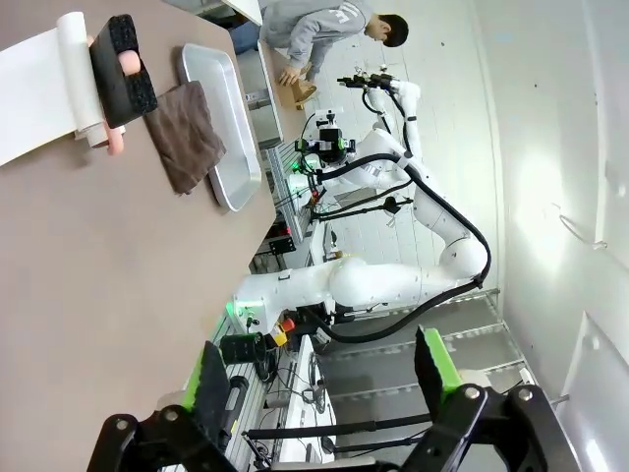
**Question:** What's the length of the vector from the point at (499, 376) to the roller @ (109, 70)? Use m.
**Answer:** 3.94m

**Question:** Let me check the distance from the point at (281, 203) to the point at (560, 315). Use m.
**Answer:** 2.54m

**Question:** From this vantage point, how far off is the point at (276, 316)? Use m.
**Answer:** 1.03m

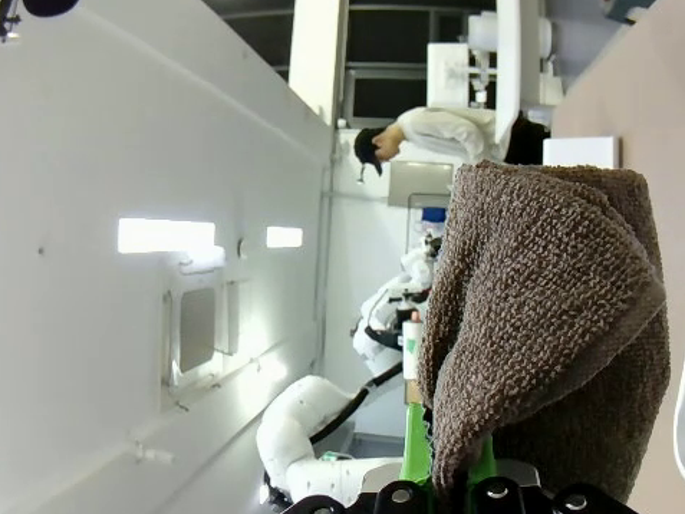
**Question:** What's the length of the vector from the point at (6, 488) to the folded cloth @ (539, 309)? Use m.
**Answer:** 2.26m

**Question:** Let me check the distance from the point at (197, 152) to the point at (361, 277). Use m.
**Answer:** 2.76m

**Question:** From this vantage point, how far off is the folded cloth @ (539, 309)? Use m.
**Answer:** 0.10m

